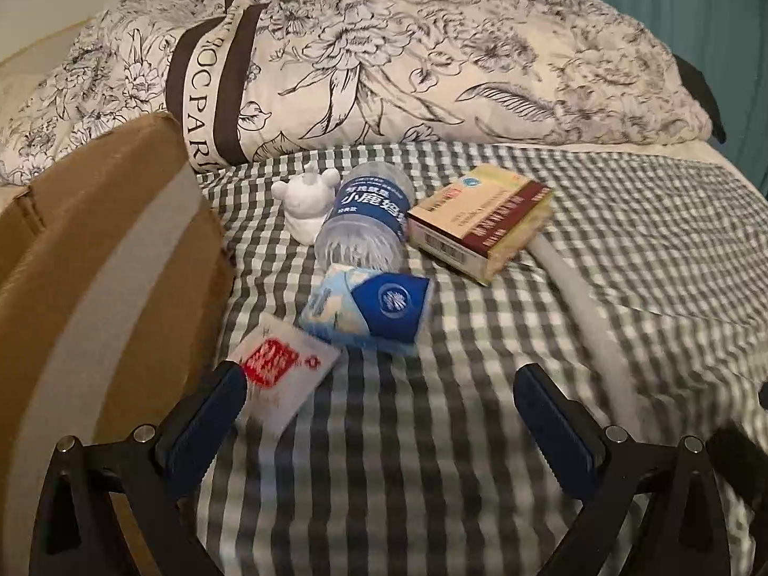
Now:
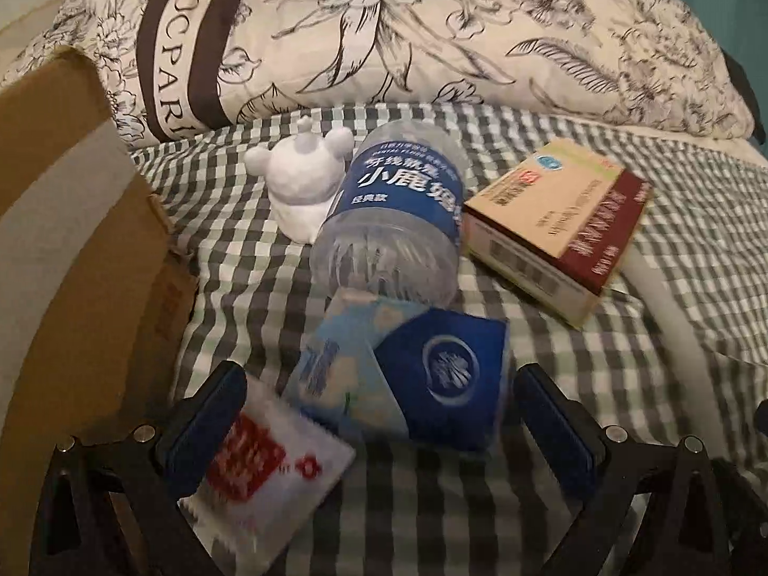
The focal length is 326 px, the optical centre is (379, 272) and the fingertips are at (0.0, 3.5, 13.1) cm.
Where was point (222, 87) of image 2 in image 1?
[241, 133]
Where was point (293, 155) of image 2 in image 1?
[301, 186]
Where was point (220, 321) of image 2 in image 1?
[254, 293]
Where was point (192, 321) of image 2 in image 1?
[232, 296]
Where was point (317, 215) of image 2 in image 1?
[317, 225]
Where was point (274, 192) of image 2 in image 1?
[289, 210]
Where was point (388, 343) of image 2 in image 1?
[358, 288]
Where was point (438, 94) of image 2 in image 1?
[404, 136]
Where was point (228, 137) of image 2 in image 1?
[247, 172]
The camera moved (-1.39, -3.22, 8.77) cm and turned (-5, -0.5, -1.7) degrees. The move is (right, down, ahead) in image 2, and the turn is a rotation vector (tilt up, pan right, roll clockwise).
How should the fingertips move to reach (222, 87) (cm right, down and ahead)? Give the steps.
Same point in image 1: (241, 133)
Lens distortion: too large to triangulate
Depth ≈ 23.3 cm
Right of the camera ≈ -14.1 cm
Down from the camera ≈ -16.6 cm
From the fingertips = (right, down, depth) - fingertips = (-14.1, -16.6, 23.3) - (0.0, 3.5, 13.1) = (-14.1, -20.1, 10.2) cm
Would closing now pinch that exact spot? no
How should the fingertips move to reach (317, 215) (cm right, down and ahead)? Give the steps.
Same point in image 1: (317, 225)
Lens distortion: small
Corrected for the turn = (317, 225) rotated by (5, 0.5, 1.7) degrees = (321, 194)
Parallax in y = 194 - 215 = -21 px
Pixels from centre = 194 - 272 = -78 px
Depth = (focal length * move down - pixels from centre * move ahead) / parallax = (326 * (-3.22) - (-78) * 8.77) / (-21) = (-1049.72 - (-684.06)) / (-21) = -365.66 / (-21) = 17.4 cm
Right of the camera = (x - centre x) * depth / focal length = (317 - 379) * 17.4 / 326 = -3.3 cm
Down from the camera = (y - centre y) * depth / focal length = (215 - 272) * 17.4 / 326 = -3.0 cm
From the fingertips = (right, down, depth) - fingertips = (-3.3, -3.0, 17.4) - (0.0, 3.5, 13.1) = (-3.3, -6.5, 4.3) cm
Would closing now pinch that exact spot? no
